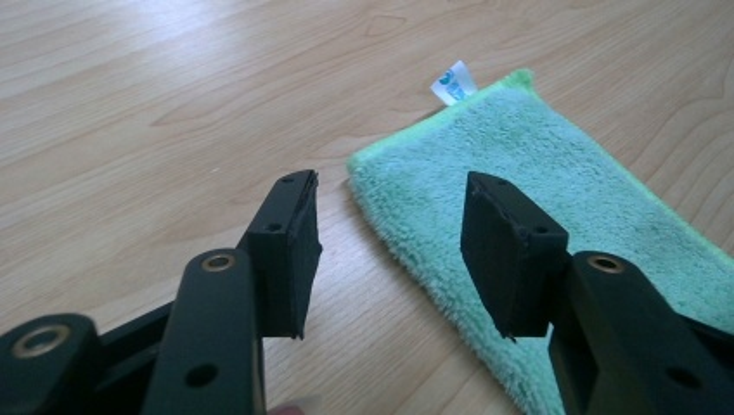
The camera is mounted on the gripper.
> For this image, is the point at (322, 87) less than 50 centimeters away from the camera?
Yes.
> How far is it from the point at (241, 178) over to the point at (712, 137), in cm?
26.7 centimeters.
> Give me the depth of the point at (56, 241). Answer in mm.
143 millimeters.
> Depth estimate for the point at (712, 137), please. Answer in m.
0.221 meters.
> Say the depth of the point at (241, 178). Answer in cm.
16.6 centimeters.
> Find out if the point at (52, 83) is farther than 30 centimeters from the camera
No.
